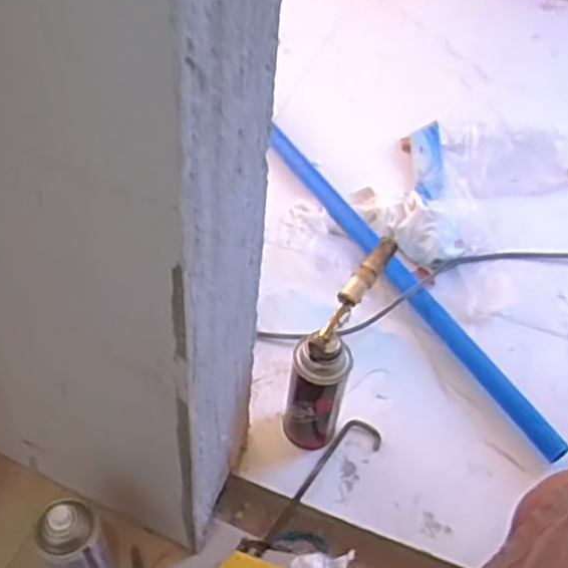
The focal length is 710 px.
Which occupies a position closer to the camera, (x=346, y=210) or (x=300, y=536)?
(x=300, y=536)

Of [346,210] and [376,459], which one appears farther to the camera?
[346,210]

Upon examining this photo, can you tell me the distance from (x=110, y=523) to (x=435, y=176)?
0.757 metres

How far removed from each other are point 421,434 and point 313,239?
328 mm

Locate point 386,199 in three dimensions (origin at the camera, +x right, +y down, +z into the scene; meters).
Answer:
(0.165, -0.137, 1.150)

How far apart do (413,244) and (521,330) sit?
0.202m

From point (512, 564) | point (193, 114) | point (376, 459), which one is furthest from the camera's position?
point (376, 459)

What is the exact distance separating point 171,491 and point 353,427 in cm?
27.6

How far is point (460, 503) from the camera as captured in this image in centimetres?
86.3

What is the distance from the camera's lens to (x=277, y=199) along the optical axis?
3.968ft

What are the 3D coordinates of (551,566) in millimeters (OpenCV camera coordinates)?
(175, 185, 475)

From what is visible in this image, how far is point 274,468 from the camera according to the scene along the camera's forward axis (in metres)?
0.876

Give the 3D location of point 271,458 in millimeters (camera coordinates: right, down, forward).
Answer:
(-16, 217, 883)

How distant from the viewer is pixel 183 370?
0.532m

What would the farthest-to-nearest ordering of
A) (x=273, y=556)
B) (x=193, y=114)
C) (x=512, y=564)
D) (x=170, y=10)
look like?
(x=273, y=556), (x=512, y=564), (x=193, y=114), (x=170, y=10)

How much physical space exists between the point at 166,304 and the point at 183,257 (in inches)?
2.02

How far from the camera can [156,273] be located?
1.491ft

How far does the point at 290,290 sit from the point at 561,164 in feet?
1.905

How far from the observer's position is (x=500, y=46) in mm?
1661

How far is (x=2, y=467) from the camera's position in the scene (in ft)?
2.812

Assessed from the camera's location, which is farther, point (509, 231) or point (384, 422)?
point (509, 231)

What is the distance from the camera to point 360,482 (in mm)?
871

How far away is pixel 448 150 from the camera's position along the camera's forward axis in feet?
4.149
